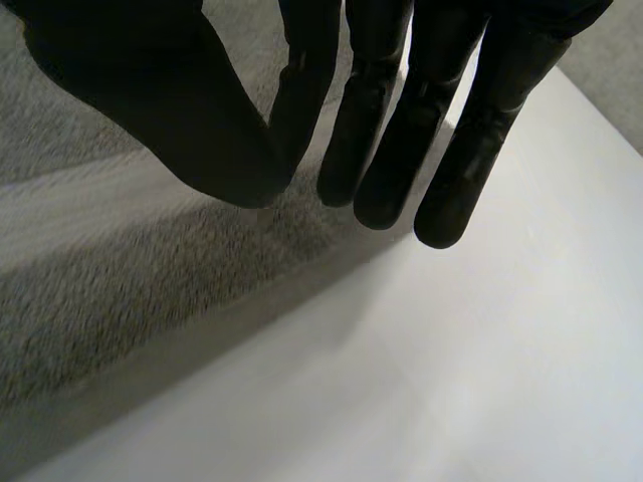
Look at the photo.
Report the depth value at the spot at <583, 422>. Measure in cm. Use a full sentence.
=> From where the picture was taken, the spot at <583, 422> is about 23.8 cm away.
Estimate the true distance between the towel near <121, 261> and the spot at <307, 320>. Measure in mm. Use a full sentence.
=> The towel near <121, 261> and the spot at <307, 320> sit about 87 mm from each other.
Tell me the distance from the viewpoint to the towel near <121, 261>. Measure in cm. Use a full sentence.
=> The towel near <121, 261> is at a depth of 16.8 cm.
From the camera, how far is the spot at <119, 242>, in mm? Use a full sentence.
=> From the viewpoint of this photo, the spot at <119, 242> is 171 mm away.
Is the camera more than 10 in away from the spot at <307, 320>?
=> Nope
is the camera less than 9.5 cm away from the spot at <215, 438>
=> Nope
